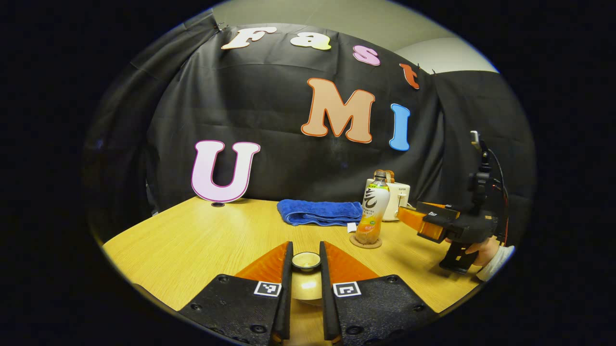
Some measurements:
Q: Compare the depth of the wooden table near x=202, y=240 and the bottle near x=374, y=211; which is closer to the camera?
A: The wooden table
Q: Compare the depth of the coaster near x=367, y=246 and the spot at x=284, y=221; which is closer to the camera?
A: The coaster near x=367, y=246
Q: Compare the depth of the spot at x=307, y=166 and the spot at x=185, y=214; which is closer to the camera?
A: The spot at x=185, y=214
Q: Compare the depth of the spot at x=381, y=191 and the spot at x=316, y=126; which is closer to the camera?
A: The spot at x=381, y=191
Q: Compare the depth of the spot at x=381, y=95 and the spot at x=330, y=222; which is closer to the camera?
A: The spot at x=330, y=222
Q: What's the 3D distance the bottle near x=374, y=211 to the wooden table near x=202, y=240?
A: 42.5 centimeters
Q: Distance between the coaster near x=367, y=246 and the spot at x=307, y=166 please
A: 49.7 centimeters
